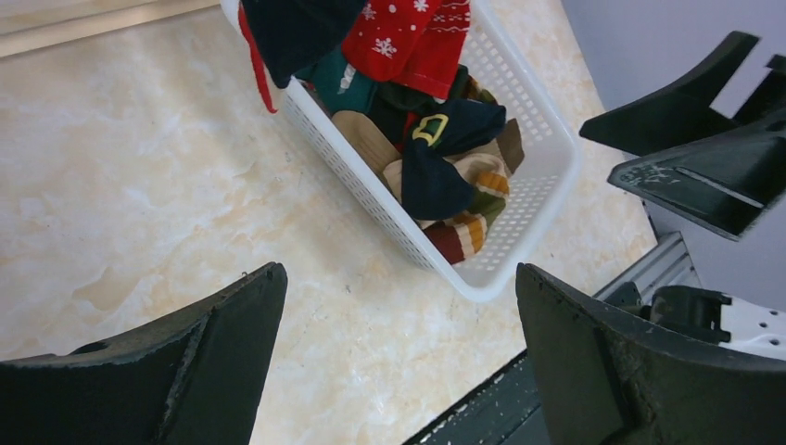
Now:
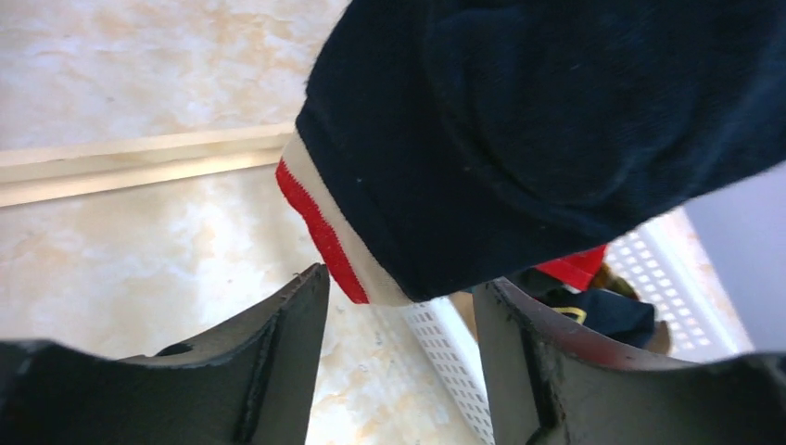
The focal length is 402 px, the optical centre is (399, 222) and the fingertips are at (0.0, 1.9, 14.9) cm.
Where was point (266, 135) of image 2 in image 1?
out of view
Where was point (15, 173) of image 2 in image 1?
out of view
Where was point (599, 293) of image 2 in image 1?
[461, 101]
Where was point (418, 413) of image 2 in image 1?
[327, 207]
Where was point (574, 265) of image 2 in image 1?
[435, 79]
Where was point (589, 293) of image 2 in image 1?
[452, 101]
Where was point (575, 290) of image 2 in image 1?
[440, 100]
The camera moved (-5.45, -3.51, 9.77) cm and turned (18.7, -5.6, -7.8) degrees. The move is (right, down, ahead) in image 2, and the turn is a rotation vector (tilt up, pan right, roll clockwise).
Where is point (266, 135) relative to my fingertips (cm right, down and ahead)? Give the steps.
Match in image 1: out of view, so can't triangulate
Depth by eye: about 29.3 cm
Right of the camera = (x - centre x) * depth / focal length = (266 - 399) * 29.3 / 402 = -9.7 cm
Down from the camera = (y - centre y) * depth / focal length = (135 - 222) * 29.3 / 402 = -6.3 cm
Offset = (right, down, depth) - fingertips = (-9.7, -6.3, 29.3) - (0.0, 1.9, 14.9) = (-9.7, -8.2, 14.4) cm
Between the fingers? no
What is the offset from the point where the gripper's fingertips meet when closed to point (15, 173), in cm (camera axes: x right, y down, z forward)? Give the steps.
Match in image 1: out of view, so can't triangulate
Depth by eye: about 21.6 cm
Right of the camera: about -21.0 cm
Down from the camera: about -2.7 cm
Offset = (right, down, depth) - fingertips = (-21.0, -2.7, 21.6) - (0.0, 1.9, 14.9) = (-21.0, -4.6, 6.7) cm
Between the fingers? no
